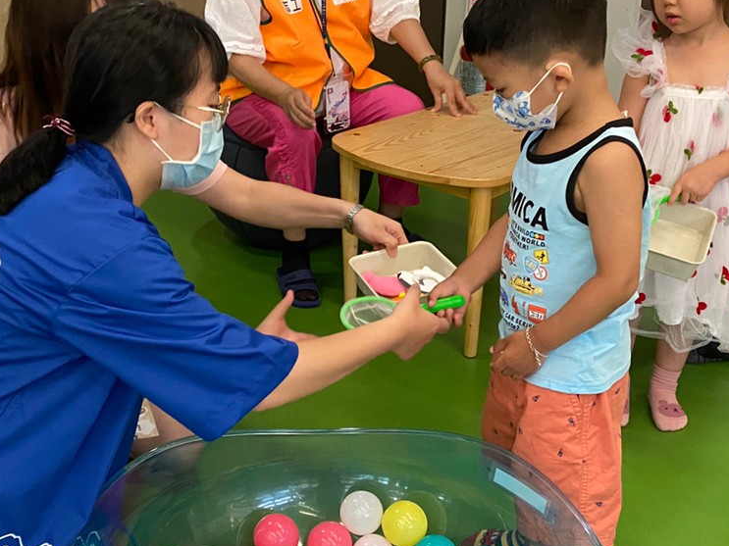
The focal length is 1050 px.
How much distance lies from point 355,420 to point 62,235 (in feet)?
4.26

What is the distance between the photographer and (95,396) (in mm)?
1530

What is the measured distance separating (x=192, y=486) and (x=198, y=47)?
816 millimetres

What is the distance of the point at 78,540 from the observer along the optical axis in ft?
5.19

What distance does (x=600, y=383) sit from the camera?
5.72ft

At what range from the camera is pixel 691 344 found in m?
2.56

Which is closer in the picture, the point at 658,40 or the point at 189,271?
the point at 658,40

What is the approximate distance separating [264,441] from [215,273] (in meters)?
1.51

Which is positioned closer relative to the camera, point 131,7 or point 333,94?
point 131,7

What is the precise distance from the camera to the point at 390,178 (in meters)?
3.36

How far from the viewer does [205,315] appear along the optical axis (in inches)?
56.3

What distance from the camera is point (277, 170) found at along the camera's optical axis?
3.16 m

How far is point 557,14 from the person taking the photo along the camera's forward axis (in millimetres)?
1577

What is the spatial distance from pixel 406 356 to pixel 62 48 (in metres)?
0.88

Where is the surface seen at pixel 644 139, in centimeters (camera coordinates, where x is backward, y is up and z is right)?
(-245, 30, 63)

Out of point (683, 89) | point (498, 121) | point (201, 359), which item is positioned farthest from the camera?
point (498, 121)

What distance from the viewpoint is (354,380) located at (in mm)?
2762

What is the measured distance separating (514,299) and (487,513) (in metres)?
0.39

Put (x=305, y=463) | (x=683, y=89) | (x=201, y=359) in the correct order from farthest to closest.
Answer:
(x=683, y=89)
(x=305, y=463)
(x=201, y=359)

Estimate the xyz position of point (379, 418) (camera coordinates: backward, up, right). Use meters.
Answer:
(-2.59, -0.36, 0.03)

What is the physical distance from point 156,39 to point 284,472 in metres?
0.88

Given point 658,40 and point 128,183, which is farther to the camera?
point 658,40

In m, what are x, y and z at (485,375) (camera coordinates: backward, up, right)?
(-2.79, -0.27, 0.32)
